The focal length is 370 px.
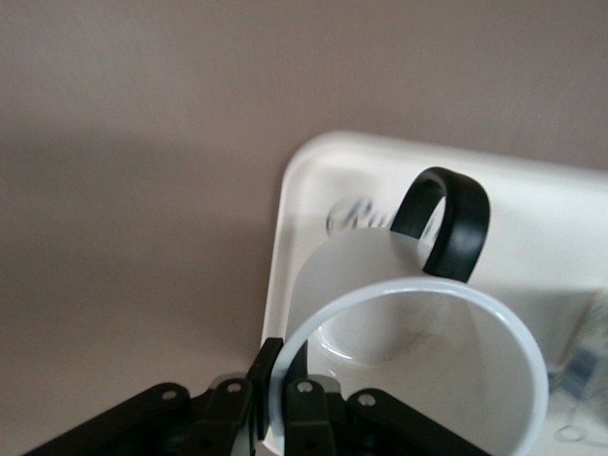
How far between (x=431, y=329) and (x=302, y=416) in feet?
0.370

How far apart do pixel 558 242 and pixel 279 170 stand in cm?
17.7

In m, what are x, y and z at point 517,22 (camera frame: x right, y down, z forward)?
(0.118, -0.114, 0.205)

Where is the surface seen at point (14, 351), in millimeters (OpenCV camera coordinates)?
(-197, 84, 252)

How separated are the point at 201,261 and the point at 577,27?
0.255m

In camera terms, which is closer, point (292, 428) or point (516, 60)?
point (292, 428)

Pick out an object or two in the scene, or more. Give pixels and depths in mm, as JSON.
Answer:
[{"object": "handle", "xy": [446, 224], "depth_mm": 116}, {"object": "white wall", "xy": [139, 74], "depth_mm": 214}]

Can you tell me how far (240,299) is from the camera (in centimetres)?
24.2

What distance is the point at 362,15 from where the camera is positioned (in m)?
0.205

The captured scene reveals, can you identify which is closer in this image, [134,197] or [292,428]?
[292,428]

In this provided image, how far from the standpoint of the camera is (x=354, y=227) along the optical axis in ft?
0.741

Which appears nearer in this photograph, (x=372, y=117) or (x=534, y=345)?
(x=534, y=345)

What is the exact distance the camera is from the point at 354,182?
220mm

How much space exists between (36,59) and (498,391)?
0.288 metres

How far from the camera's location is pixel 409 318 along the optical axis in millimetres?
195

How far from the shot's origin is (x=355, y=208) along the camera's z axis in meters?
0.224

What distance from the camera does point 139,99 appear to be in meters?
0.217

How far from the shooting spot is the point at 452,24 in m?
0.205
